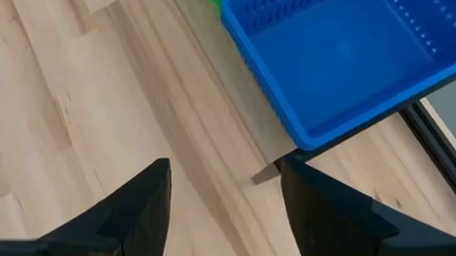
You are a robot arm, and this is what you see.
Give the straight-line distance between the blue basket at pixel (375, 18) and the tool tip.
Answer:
That's about 23.0 cm.
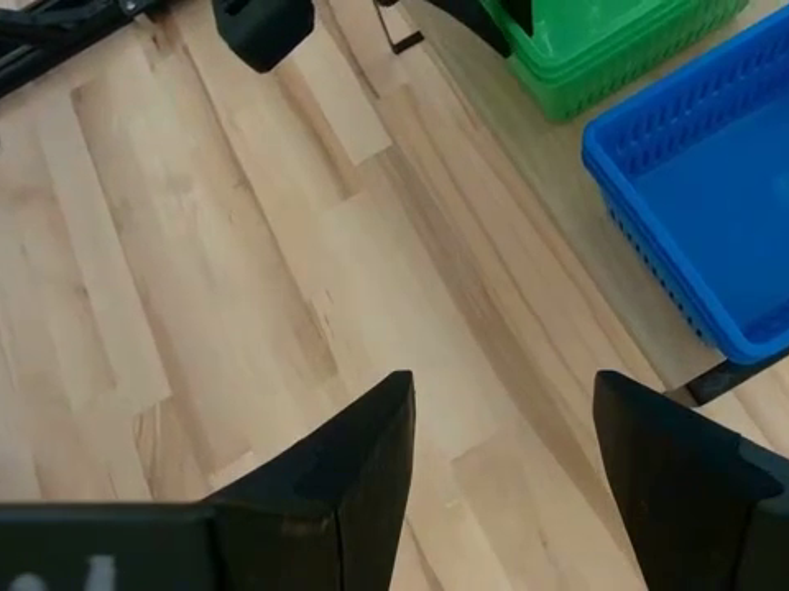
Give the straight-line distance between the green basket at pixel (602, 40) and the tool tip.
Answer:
That's about 19.8 cm.
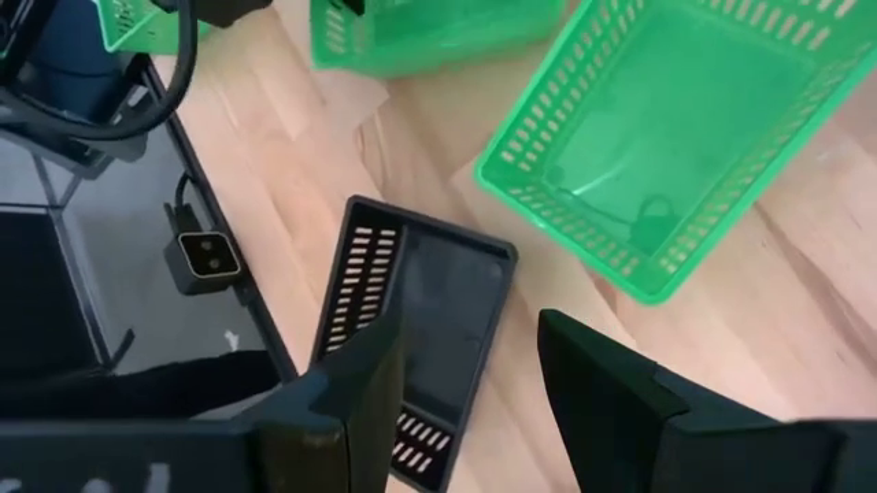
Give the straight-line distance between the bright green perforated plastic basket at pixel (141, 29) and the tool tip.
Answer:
That's about 42.9 cm.
